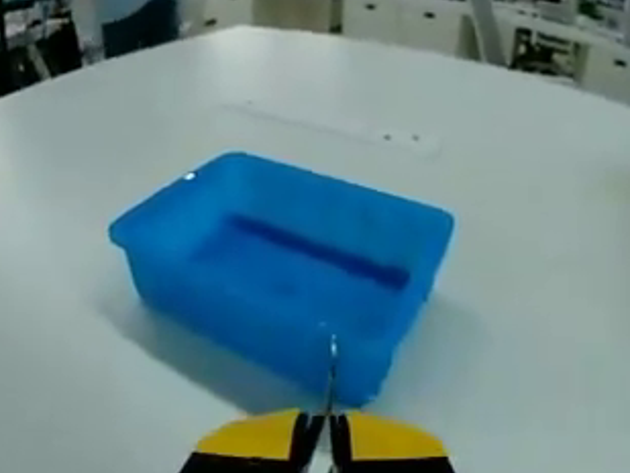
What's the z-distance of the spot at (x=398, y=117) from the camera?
0.531 m
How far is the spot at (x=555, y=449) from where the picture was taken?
0.176 m
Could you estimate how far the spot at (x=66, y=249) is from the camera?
0.289 m
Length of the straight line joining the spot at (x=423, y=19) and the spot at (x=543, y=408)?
2.553 m
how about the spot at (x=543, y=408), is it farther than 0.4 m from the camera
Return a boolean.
false
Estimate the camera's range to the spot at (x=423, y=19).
2.280 m
